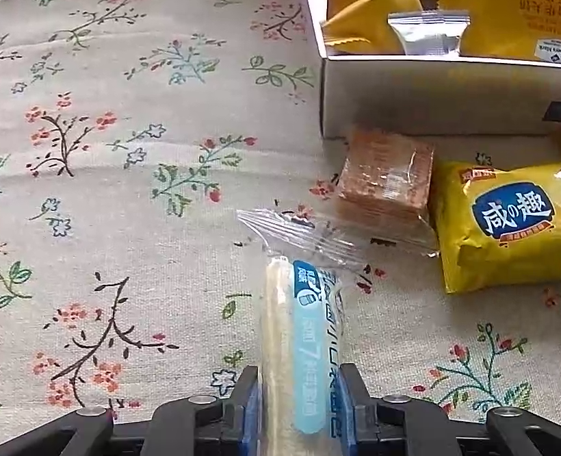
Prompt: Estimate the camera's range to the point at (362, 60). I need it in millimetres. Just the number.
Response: 191

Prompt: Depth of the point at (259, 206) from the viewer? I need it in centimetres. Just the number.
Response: 20.8

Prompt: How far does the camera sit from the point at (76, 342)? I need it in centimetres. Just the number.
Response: 17.5

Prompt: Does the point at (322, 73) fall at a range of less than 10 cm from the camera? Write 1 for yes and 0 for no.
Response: 0

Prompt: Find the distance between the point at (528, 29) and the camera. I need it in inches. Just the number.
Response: 8.3

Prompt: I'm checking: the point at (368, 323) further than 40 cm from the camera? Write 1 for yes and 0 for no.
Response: 0

